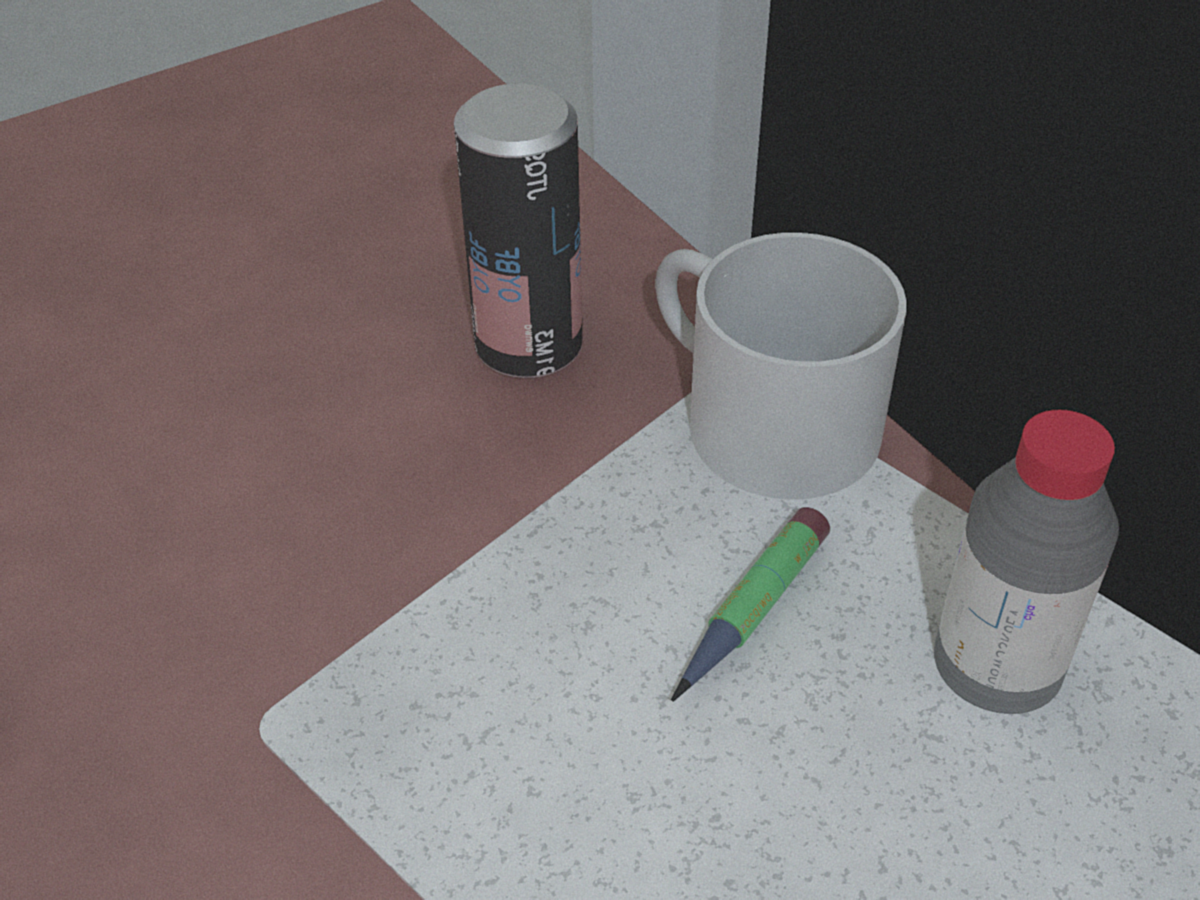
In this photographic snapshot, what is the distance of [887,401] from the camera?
632mm

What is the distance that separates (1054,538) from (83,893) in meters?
0.362

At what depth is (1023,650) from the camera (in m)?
0.531

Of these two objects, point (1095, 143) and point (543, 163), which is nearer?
point (543, 163)

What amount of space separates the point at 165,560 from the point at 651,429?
22.3cm

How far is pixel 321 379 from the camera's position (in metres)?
0.700

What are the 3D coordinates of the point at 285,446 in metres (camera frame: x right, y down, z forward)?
(-0.145, -0.002, 0.668)

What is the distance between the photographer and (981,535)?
0.511 m

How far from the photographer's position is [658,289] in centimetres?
67.4

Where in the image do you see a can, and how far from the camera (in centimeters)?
(521,227), 63.0 centimeters

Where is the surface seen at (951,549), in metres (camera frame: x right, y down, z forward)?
(0.150, 0.042, 0.619)

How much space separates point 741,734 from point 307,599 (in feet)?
0.621

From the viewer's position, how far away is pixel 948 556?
0.616 meters

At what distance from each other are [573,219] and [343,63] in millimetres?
326

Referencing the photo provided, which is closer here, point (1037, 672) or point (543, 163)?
point (1037, 672)

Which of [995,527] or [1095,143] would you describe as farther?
[1095,143]

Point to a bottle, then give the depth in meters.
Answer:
(1029, 567), 0.500 meters

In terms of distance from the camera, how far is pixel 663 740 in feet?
1.816

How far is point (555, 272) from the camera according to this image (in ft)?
2.144
